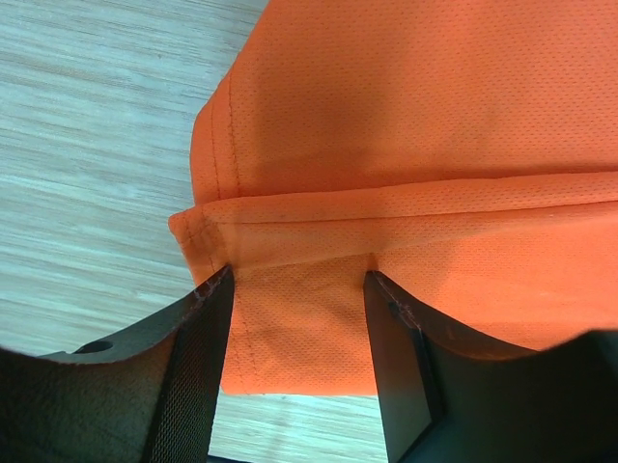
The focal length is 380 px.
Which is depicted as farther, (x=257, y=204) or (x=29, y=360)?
(x=257, y=204)

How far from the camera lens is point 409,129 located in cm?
12.4

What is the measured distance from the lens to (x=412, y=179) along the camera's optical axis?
0.13m

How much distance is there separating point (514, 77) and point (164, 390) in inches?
4.96

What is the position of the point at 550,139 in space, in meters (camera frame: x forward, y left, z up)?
(0.122, -0.078, 0.031)

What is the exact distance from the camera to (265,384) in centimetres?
17.1

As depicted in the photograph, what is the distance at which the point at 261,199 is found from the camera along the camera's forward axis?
13.3 centimetres

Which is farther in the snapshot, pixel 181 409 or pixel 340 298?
pixel 340 298

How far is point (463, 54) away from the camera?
112 millimetres

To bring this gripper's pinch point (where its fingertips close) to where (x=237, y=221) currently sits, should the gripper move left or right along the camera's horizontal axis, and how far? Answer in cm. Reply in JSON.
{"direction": "left", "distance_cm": 2.3}

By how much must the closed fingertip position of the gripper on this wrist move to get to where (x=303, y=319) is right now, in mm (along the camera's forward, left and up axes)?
(9, -1, -18)

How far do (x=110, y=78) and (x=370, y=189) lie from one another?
0.305ft

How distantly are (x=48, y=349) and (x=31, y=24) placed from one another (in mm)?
152

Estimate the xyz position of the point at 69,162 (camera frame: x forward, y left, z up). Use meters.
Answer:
(0.138, 0.088, 0.026)

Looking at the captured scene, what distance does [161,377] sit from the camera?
0.07 meters

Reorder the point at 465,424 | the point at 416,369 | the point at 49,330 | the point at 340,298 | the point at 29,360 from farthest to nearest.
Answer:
the point at 49,330 > the point at 340,298 > the point at 416,369 > the point at 465,424 > the point at 29,360

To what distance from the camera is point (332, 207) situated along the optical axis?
0.13m

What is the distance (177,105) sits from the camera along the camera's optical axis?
12.5 cm

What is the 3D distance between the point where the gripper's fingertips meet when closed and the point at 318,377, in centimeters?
5.1

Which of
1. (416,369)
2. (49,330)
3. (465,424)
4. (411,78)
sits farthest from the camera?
(49,330)

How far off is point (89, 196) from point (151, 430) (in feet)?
0.35

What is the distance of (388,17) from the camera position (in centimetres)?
10.8

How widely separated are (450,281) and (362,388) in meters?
0.06

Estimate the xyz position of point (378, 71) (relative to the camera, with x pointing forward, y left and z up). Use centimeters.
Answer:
(11.6, -2.1, 5.0)

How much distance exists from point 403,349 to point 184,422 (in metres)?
0.06

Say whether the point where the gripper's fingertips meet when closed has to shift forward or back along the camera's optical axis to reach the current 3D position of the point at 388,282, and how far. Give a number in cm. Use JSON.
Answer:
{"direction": "back", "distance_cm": 2.0}

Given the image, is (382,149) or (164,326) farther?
(382,149)
